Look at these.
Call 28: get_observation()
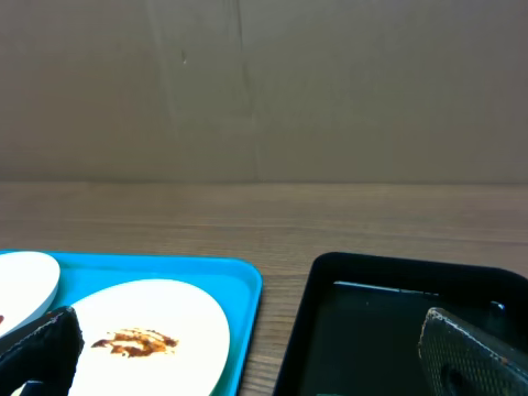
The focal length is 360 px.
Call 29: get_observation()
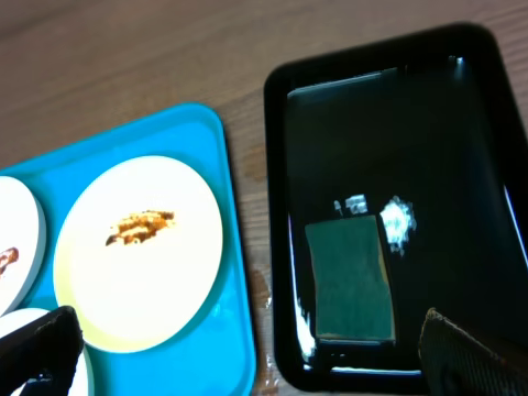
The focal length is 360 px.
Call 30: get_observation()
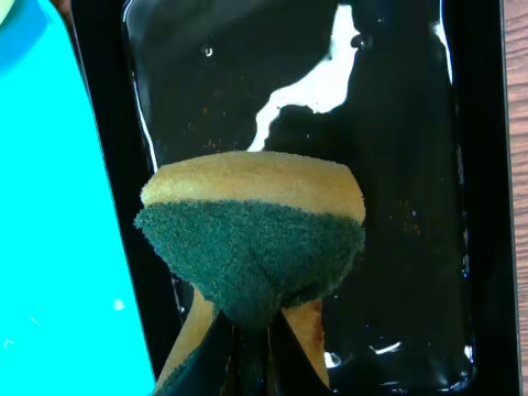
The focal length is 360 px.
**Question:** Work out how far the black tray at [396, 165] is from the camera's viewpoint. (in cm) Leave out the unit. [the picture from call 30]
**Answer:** 19.6

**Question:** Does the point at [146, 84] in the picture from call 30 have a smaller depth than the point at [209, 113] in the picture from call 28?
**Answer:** yes

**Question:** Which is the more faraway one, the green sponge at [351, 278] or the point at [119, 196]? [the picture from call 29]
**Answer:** point at [119, 196]

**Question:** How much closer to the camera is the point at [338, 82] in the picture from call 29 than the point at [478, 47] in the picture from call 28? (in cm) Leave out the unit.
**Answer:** 14.3

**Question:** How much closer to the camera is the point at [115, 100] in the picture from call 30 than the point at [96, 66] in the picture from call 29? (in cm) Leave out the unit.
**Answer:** 27.7

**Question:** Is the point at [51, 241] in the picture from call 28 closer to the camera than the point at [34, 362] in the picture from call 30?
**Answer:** no

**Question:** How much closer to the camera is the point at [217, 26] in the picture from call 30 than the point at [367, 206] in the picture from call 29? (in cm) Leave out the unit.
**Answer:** 10.8

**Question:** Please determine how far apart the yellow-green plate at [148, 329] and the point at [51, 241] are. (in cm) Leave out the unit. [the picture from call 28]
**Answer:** 28.7

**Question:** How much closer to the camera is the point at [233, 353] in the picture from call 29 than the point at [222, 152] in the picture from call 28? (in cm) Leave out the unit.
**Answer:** 34.6

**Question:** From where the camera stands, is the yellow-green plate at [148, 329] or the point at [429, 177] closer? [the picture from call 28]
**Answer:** yellow-green plate at [148, 329]

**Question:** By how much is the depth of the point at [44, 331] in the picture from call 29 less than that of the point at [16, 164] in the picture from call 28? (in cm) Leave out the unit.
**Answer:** 70.3

